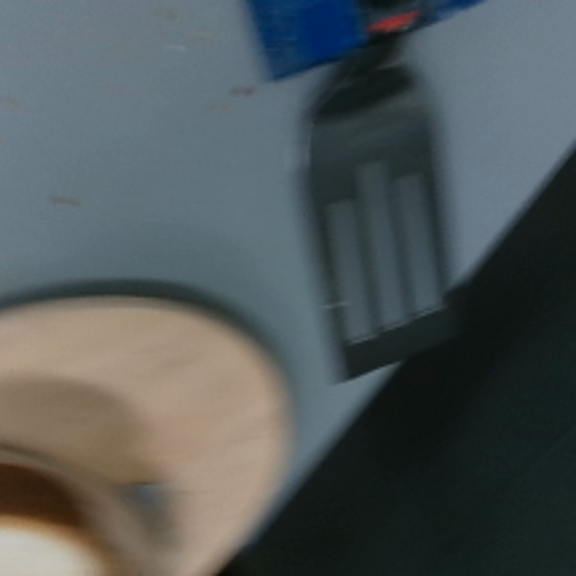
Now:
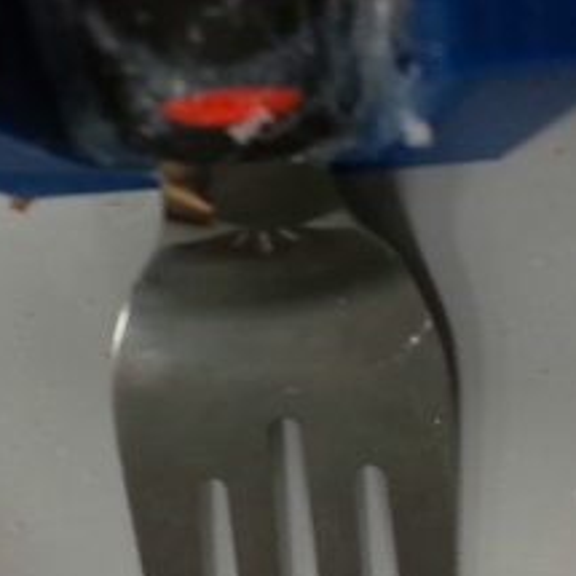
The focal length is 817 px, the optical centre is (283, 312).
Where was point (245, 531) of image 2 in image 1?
[347, 224]
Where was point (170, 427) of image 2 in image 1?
[310, 180]
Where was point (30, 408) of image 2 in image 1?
[243, 190]
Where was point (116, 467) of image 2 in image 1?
[285, 210]
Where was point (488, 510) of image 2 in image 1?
[446, 186]
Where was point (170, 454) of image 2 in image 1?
[311, 194]
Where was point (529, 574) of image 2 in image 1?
[468, 213]
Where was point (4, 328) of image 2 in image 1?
[228, 153]
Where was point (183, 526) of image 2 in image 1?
[320, 229]
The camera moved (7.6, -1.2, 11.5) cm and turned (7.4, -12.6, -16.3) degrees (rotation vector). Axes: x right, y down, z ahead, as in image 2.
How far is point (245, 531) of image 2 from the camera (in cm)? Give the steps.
Same point in image 1: (347, 224)
Lens distortion: small
Without the rotation = (347, 224) rotated by (-7.4, 12.6, 16.3) degrees = (539, 376)
Shift in x = 539 - 245 = 294 px
Pixels from centre = 539 - 283 = 256 px
Depth = (focal length * move right - pixels from centre * move ahead) / shift = (817 * 7.6 - 256 * 11.5) / 294 = (6209.2 - 2944) / 294 = 3265.2 / 294 = 11.1 cm
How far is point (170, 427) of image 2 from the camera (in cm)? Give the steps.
Same point in image 1: (310, 180)
Lens distortion: small
Without the rotation = (310, 180) rotated by (-7.4, 12.6, 16.3) degrees = (513, 322)
Shift in x = 513 - 170 = 343 px
Pixels from centre = 513 - 283 = 230 px
Depth = (focal length * move right - pixels from centre * move ahead) / shift = (817 * 7.6 - 230 * 11.5) / 343 = (6209.2 - 2645) / 343 = 3564.2 / 343 = 10.4 cm
